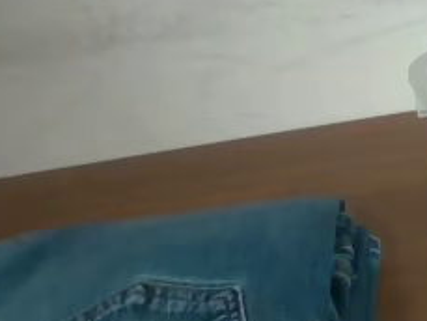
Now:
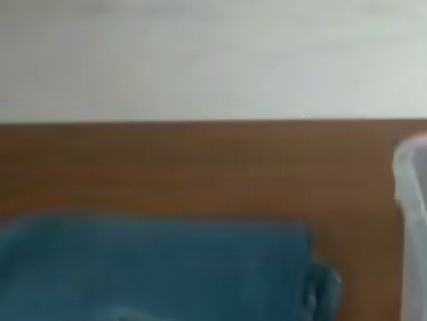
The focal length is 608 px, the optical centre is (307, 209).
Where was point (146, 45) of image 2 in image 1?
[162, 70]
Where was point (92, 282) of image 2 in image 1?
[113, 259]
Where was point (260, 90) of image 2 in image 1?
[279, 100]
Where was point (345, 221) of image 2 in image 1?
[380, 197]
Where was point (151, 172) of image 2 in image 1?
[178, 188]
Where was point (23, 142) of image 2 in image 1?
[53, 184]
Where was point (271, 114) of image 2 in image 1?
[293, 124]
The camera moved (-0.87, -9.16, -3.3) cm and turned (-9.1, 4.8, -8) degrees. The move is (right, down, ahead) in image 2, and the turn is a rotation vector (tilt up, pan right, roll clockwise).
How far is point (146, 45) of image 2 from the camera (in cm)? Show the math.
Same point in image 1: (162, 70)
Lens distortion: small
Corrected for the turn = (162, 70) rotated by (9.1, -4.8, 8) degrees = (127, -65)
Parallax in y = -65 - 45 = -110 px
Pixels from centre = -65 - 209 = -274 px
Depth = (focal length * move down - pixels from centre * move ahead) / parallax = (608 * (-9.16) - (-274) * (-3.3)) / (-110) = (-5569.28 - 904.2) / (-110) = -6473.48 / (-110) = 58.8 cm
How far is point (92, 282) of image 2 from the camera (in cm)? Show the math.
Same point in image 1: (113, 259)
Lens distortion: small
Corrected for the turn = (113, 259) rotated by (9.1, -4.8, 8) degrees = (56, 130)
Parallax in y = 130 - 282 = -152 px
Pixels from centre = 130 - 209 = -79 px
Depth = (focal length * move down - pixels from centre * move ahead) / parallax = (608 * (-9.16) - (-79) * (-3.3)) / (-152) = (-5569.28 - 260.7) / (-152) = -5829.98 / (-152) = 38.4 cm
